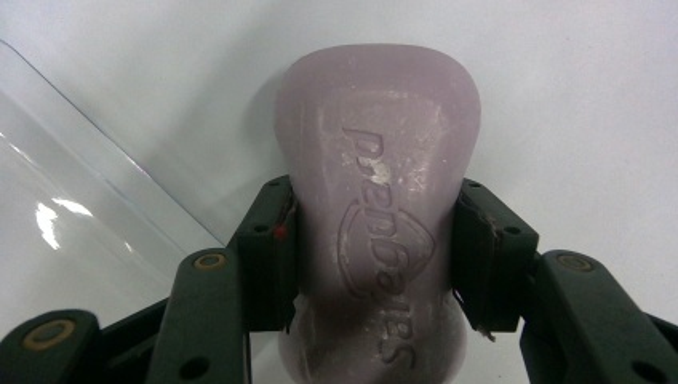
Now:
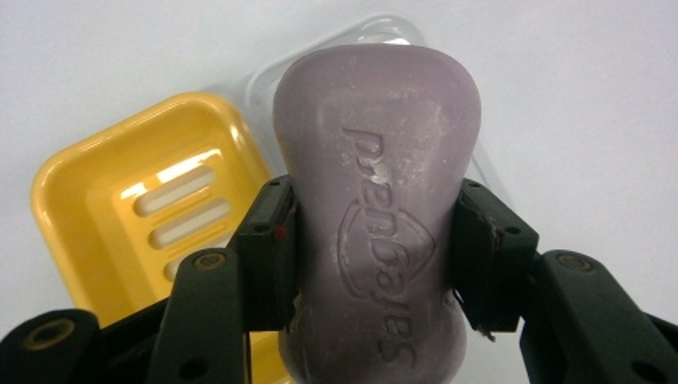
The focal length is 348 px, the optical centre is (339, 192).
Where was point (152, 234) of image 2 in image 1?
out of view
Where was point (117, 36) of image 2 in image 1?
out of view
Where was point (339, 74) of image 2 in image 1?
moved
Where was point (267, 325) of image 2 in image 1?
on the gripper
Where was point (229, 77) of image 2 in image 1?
out of view
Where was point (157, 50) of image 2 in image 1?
out of view
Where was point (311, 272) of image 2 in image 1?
on the gripper
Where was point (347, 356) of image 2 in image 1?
moved
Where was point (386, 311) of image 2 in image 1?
moved
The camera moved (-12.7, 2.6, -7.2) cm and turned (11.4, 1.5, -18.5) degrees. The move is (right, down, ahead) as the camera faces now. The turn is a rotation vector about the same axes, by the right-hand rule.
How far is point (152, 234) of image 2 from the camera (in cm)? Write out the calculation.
Match in image 1: out of view, so can't triangulate
Depth by eye: about 16.7 cm
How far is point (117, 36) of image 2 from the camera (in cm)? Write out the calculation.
Match in image 1: out of view, so can't triangulate
Depth by eye: about 18.2 cm
